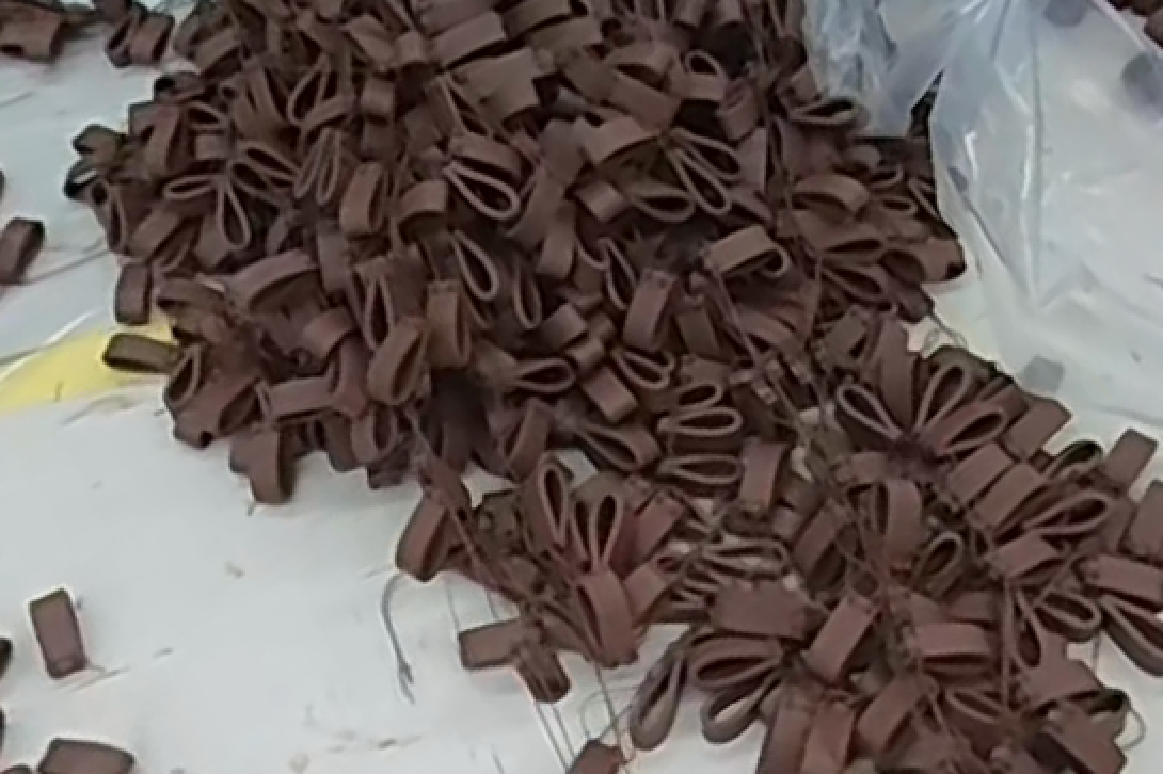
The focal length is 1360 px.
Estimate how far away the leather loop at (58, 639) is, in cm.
36.4
